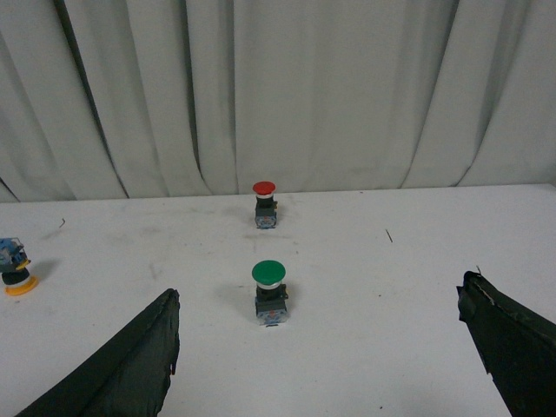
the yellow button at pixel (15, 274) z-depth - 46.2 centimeters.
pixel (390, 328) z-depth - 40.4 centimeters.
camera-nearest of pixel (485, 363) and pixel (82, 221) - Pixel (485, 363).
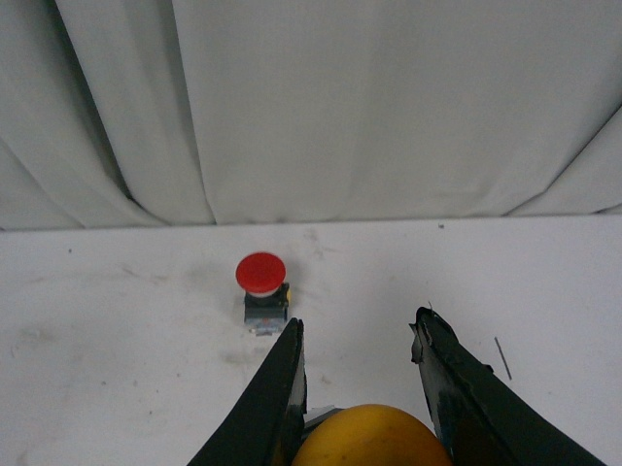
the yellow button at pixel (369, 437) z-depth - 7.2 centimeters.
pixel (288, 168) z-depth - 34.1 centimeters.
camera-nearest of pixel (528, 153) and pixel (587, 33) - Pixel (587, 33).
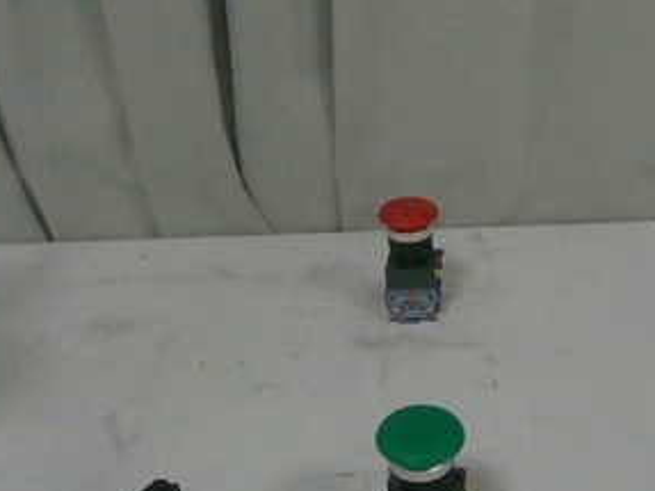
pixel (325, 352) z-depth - 57.2 centimeters.
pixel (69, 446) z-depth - 52.0 centimeters.
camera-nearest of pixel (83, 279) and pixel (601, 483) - Pixel (601, 483).
